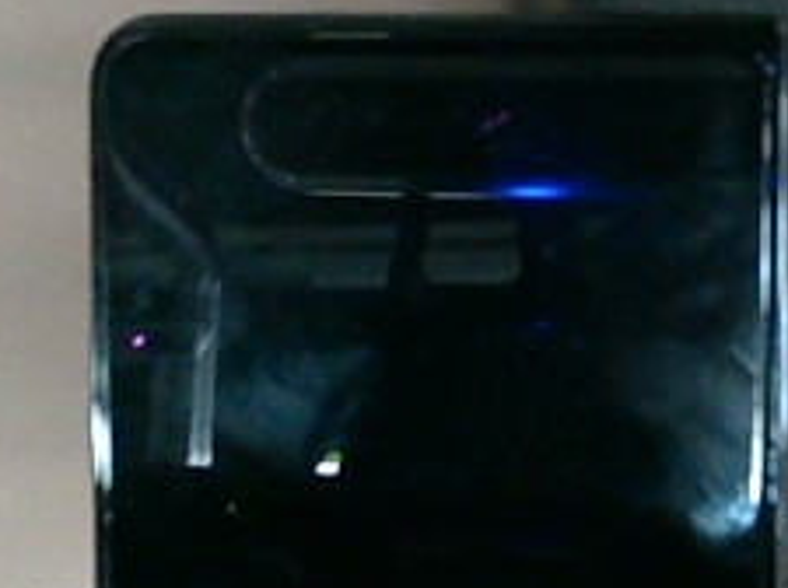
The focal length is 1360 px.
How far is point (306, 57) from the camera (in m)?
0.134
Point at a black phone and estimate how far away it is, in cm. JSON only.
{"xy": [439, 278], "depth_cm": 13.5}
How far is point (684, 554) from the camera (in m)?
0.136
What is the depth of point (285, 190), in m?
0.134
